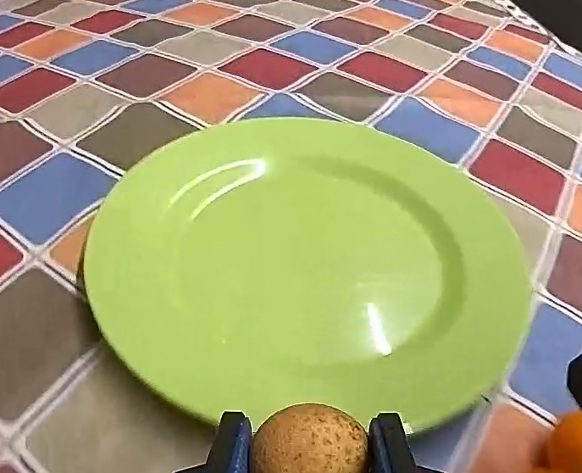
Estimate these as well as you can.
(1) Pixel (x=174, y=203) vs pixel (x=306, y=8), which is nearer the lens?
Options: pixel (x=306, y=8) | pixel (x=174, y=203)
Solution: pixel (x=174, y=203)
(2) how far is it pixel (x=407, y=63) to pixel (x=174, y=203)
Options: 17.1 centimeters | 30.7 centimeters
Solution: 30.7 centimeters
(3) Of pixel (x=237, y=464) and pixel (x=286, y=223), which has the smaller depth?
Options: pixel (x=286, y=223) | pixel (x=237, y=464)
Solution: pixel (x=237, y=464)
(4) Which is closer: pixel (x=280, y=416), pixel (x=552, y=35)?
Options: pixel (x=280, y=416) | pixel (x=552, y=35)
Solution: pixel (x=280, y=416)
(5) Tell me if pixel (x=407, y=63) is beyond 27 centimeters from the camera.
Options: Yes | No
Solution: Yes
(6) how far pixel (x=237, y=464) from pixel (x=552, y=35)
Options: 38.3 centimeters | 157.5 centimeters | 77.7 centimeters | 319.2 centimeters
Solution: 77.7 centimeters
